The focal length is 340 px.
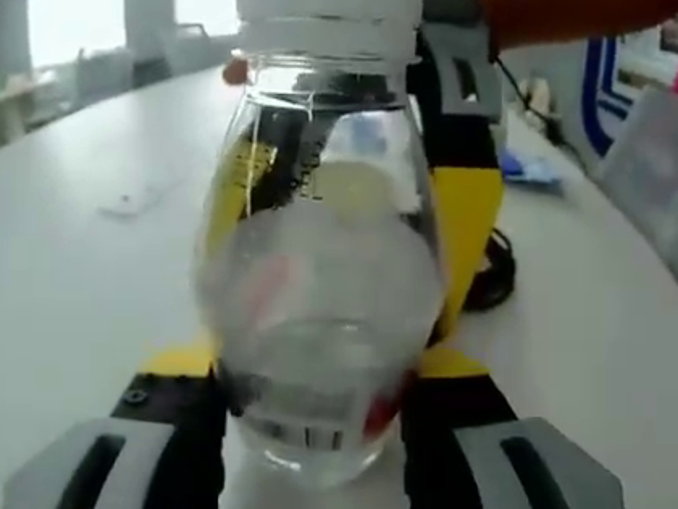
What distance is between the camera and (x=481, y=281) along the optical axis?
0.23m

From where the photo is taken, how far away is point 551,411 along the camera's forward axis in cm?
15.2

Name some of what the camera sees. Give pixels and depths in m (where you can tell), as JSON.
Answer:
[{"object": "clear bottle", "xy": [320, 307]}, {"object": "small white scrap", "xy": [126, 206], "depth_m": 0.303}]

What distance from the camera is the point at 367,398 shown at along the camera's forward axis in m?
0.07

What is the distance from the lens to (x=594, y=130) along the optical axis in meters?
1.85

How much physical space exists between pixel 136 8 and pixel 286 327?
11.135 feet

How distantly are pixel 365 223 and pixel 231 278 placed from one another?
0.093 ft

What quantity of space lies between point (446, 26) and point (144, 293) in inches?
9.40

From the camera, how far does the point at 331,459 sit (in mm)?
89

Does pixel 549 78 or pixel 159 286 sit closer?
pixel 159 286

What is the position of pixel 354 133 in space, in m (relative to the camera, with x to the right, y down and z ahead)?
(0.003, -0.021, 0.058)

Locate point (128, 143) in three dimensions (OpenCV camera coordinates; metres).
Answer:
(-0.345, -0.173, 0.464)

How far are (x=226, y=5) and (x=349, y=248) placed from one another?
2866mm

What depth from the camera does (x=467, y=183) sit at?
95mm

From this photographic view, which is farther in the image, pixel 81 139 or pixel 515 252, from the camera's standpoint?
pixel 81 139

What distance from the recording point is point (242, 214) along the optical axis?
0.06 meters

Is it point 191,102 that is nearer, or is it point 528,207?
point 528,207

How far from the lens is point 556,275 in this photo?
250 mm
